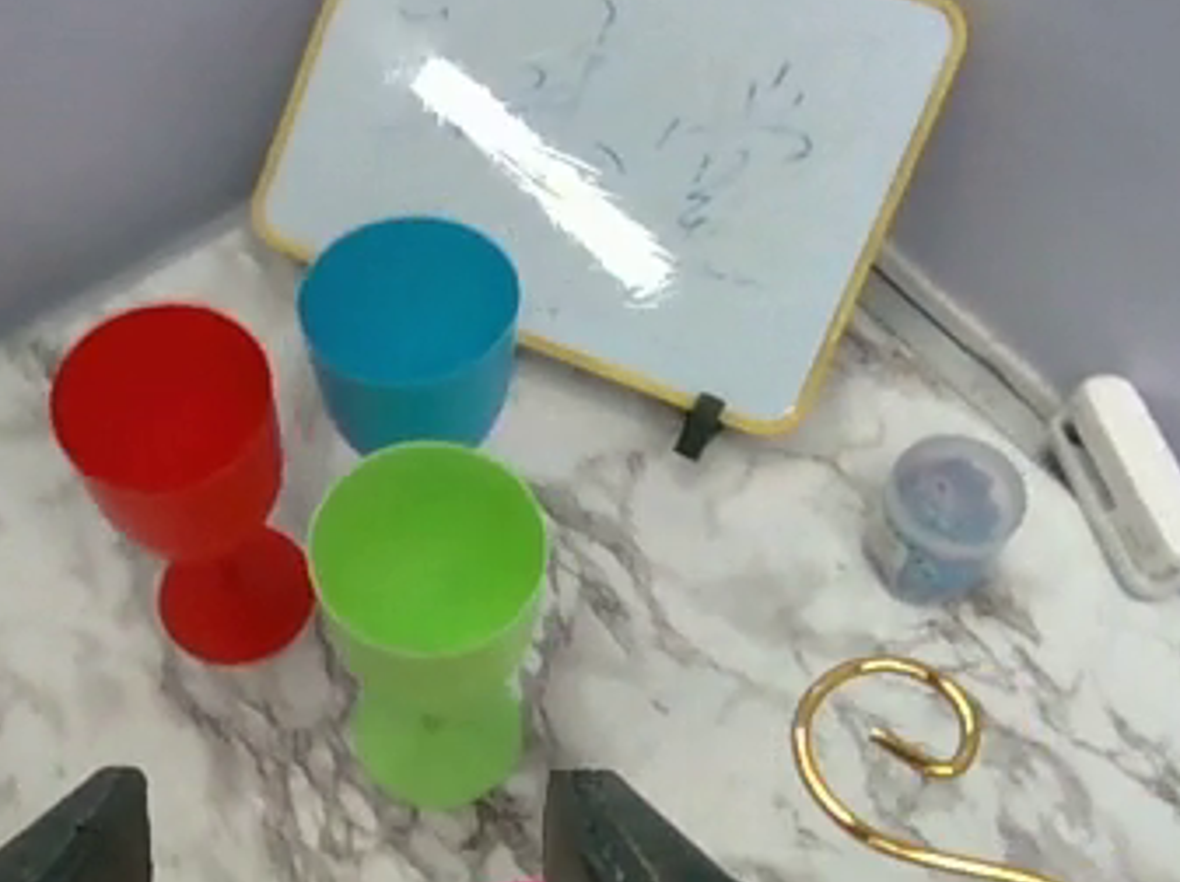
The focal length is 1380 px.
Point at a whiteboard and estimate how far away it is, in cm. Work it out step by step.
Location: (681, 110)
Endpoints: (323, 12), (884, 229)
Span in pixels = sqrt((884 - 323)^2 + (229 - 12)^2) = 602 px
Physical span ≈ 29.8 cm
Depth = focal length * physical span / span in pixels = 1380 * 29.8 / 602 = 68.3 cm
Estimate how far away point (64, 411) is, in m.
0.502
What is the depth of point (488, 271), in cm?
53.2
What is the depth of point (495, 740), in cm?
61.3
